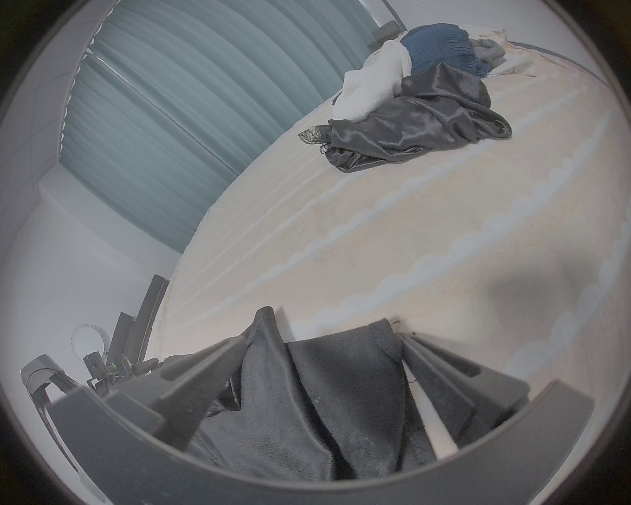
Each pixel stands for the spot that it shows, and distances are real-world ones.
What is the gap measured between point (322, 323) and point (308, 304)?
0.079 feet

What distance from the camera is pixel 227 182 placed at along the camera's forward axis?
59.24 inches

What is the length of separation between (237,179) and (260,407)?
4.109ft

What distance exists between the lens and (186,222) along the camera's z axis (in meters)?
1.788

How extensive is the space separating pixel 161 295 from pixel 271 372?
2539mm

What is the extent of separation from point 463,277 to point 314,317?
0.366ft

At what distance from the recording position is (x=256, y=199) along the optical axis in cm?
42.0

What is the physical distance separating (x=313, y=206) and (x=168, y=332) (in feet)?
1.973

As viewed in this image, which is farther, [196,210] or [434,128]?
[196,210]

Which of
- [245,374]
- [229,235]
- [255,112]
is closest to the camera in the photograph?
[245,374]

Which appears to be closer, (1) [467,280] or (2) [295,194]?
(1) [467,280]

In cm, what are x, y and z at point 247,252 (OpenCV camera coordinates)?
(-11.5, 0.0, 28.0)

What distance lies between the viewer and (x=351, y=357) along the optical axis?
3.84 inches

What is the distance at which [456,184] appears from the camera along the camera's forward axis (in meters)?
0.110

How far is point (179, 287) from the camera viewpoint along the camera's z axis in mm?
582

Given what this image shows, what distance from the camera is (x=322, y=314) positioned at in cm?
13.3

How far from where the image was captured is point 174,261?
2034mm

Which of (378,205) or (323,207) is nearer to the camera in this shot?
(378,205)

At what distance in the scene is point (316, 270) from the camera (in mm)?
161

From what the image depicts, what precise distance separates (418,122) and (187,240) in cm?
263.6

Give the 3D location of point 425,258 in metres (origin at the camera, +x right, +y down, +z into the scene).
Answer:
(0.074, 0.004, 0.104)

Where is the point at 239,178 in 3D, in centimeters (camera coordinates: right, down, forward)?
(-52.5, -51.1, 106.0)

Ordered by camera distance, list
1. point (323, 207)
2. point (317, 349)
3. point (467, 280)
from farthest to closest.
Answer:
point (323, 207) > point (317, 349) > point (467, 280)
